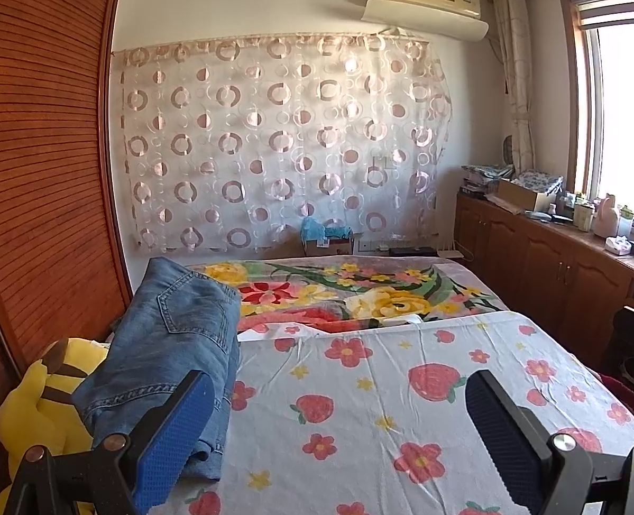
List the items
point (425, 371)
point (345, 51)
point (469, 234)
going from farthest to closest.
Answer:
1. point (469, 234)
2. point (345, 51)
3. point (425, 371)

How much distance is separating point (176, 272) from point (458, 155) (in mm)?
2157

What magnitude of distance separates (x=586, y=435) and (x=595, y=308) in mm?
1172

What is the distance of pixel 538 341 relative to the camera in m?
0.444

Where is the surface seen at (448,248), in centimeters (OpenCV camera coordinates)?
(94.8, -7.9, 225.7)

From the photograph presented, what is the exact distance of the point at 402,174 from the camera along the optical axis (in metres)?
2.094

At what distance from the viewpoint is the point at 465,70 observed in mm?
1863

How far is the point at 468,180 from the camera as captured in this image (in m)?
2.052

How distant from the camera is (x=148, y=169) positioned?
1918 millimetres

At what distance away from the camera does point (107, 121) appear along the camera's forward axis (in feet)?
3.315

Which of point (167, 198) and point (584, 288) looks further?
point (167, 198)

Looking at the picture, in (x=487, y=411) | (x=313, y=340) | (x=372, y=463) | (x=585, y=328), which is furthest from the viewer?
(x=585, y=328)

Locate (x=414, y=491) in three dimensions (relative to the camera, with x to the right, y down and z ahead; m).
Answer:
(0.089, 0.217, 0.239)

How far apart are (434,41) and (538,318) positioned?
1875 mm

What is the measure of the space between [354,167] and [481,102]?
1.074 meters

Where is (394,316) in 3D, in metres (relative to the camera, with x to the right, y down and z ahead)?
(0.264, 0.199, 1.085)

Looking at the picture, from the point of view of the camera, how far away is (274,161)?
6.595ft

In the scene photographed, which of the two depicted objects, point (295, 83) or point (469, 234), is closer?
point (295, 83)

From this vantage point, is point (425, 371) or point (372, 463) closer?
point (372, 463)

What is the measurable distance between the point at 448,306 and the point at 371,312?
0.298 m

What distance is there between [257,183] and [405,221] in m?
1.021

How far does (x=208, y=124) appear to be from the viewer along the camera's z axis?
1.872m

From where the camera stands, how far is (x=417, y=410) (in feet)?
1.116
